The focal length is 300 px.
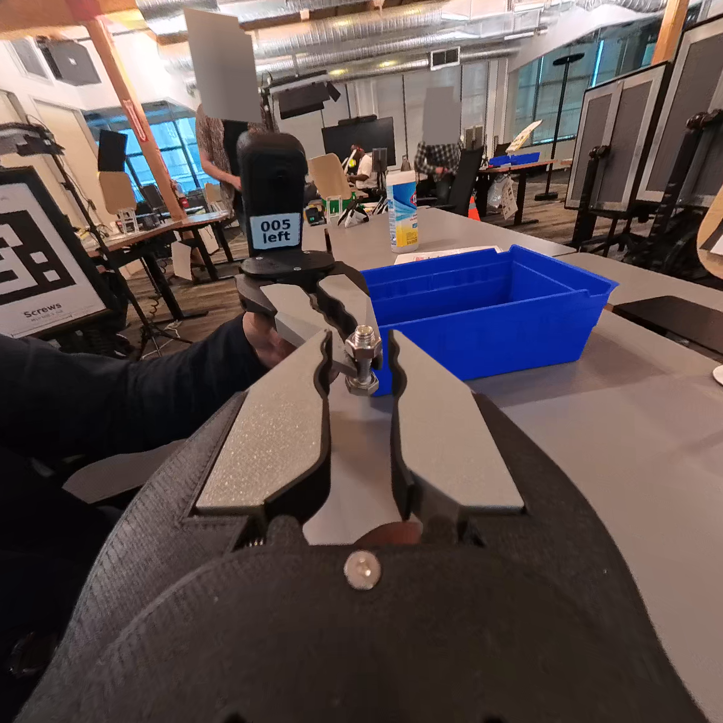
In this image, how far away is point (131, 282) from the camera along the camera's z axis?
15.298ft

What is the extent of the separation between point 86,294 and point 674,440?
3.318 ft

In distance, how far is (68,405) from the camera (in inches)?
13.09

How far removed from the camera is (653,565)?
7.78 inches

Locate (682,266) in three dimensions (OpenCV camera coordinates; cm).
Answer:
(226.9, -67.5, 214.4)

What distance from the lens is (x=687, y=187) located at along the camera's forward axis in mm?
651

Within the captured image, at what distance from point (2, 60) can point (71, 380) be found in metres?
6.04

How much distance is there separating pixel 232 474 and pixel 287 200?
220 millimetres

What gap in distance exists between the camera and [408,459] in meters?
0.07

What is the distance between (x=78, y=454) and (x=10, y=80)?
5.98 metres

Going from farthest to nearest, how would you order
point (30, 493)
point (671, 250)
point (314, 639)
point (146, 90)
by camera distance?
1. point (146, 90)
2. point (671, 250)
3. point (30, 493)
4. point (314, 639)

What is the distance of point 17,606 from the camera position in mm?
236

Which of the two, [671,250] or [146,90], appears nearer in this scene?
[671,250]

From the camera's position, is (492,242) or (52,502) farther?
(492,242)

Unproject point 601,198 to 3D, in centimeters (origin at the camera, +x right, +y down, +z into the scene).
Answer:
(71.7, -48.8, 90.8)

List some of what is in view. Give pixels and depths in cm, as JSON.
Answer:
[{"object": "bolt", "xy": [364, 366], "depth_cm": 15.7}, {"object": "blue bin", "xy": [488, 313], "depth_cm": 32.0}, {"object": "framed patterned sign", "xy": [31, 254], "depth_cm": 61.0}, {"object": "wipes canister", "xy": [403, 212], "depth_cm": 88.2}]

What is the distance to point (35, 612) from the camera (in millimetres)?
242

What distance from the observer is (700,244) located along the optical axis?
0.988ft
